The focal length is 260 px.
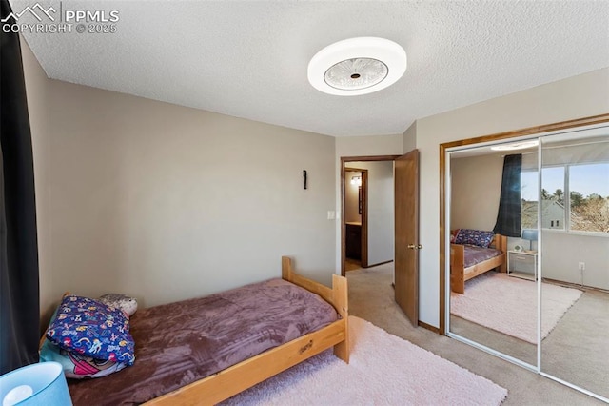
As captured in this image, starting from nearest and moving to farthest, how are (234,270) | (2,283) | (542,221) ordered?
(2,283)
(542,221)
(234,270)

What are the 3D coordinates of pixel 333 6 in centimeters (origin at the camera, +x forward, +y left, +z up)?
(120, -14, 92)

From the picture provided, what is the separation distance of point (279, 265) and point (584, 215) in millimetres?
2888

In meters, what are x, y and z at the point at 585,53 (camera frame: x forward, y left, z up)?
(1.61, -1.77, 0.94)

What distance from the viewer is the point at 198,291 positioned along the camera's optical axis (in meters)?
2.53

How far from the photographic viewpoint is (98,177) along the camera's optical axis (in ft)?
6.76

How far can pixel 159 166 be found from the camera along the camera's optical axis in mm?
2334

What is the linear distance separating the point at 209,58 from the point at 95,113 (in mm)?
1160

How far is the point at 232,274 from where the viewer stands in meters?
2.76

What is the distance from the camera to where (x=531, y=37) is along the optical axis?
1445 millimetres

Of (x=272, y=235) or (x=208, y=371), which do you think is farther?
(x=272, y=235)

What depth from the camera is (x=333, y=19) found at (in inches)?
50.6

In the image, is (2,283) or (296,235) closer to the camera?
(2,283)

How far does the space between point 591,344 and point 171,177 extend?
3.95 meters

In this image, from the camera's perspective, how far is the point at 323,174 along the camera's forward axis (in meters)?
3.56

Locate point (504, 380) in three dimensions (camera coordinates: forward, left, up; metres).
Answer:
(2.00, -1.57, -1.39)

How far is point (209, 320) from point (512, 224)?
9.60 feet

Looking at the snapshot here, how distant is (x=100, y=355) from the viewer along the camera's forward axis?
4.38 feet

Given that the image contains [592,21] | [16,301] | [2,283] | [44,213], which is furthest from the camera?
[44,213]

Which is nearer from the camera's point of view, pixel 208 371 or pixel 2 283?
pixel 2 283

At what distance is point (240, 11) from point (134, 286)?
2222 mm

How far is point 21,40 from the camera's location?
1.43 m

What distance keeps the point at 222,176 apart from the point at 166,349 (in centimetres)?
163
